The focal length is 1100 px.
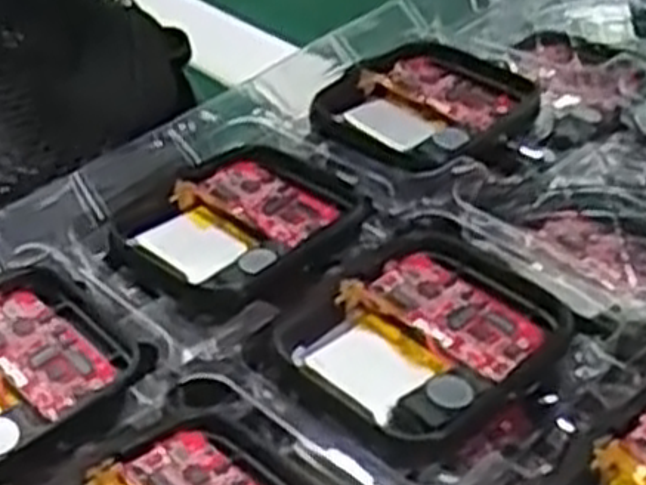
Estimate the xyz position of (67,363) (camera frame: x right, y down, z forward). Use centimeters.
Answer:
(-4.4, 2.1, 18.6)

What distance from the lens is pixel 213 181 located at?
22.3 cm

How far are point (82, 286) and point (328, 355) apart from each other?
0.162 feet

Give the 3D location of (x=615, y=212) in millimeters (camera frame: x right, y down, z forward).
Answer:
(57, -6, 221)

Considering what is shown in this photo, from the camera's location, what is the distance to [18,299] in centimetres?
19.6

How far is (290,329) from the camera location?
189 mm

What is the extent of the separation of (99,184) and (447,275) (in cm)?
7.4

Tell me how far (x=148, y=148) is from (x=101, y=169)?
0.012 metres

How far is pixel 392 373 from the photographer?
0.182m

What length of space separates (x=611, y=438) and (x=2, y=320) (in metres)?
0.104

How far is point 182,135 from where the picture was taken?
0.231 metres

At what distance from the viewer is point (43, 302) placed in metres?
0.197

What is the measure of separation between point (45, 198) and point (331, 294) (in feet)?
0.208

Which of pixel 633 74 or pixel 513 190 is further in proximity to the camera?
pixel 633 74

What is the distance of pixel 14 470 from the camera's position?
16.5 cm

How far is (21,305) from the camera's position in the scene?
0.641ft

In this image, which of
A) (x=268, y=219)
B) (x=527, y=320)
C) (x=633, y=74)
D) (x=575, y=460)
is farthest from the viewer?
(x=633, y=74)

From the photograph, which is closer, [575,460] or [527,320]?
[575,460]

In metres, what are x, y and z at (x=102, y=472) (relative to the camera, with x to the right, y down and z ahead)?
(-0.033, 0.034, 0.163)

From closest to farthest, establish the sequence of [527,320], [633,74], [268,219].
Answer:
1. [527,320]
2. [268,219]
3. [633,74]

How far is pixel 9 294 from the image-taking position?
19.6 cm
